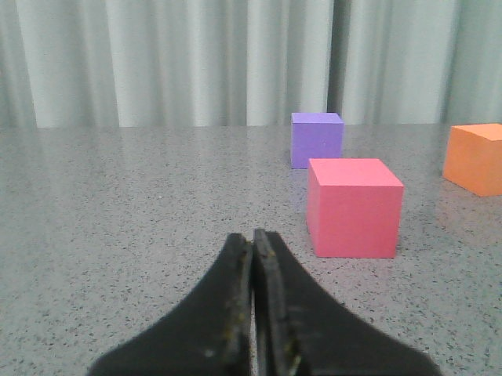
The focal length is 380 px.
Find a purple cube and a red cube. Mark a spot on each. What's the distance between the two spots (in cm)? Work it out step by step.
Purple cube: pixel (316, 132), depth ≈ 46.8 cm
Red cube: pixel (354, 200), depth ≈ 28.0 cm
Gap across the image ≈ 6.8 cm
Depth gap = 46.8 − 28.0 = 18.8 cm
Distance = √(gap across the image² + depth gap²) = √(6.8² + 18.8²) = 20.0 cm
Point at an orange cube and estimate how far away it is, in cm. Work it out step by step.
Position in the image: (473, 162)
Opposite edges: (472, 125), (472, 192)
Size in the image = 192 − 125 = 67 px
Physical size ≈ 7.3 cm
Depth = focal length × physical size ÷ size in the image = 380 × 7.3 ÷ 67 = 41.4 cm
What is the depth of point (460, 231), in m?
0.336
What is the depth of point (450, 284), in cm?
26.6
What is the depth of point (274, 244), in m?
0.110
